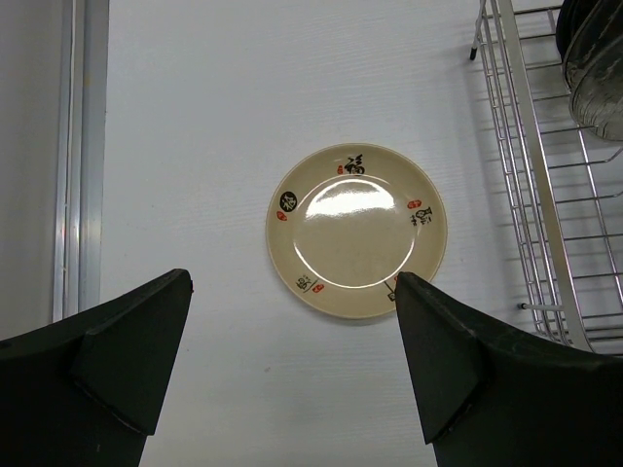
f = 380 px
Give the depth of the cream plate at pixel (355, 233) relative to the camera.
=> around 33.5 centimetres
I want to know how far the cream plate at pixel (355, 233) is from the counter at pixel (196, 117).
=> around 19.5 centimetres
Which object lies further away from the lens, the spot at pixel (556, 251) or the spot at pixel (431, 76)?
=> the spot at pixel (431, 76)
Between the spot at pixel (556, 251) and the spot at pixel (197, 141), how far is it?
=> around 31.0 centimetres
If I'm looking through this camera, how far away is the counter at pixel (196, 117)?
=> around 37.7 centimetres
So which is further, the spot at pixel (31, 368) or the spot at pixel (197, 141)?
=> the spot at pixel (197, 141)
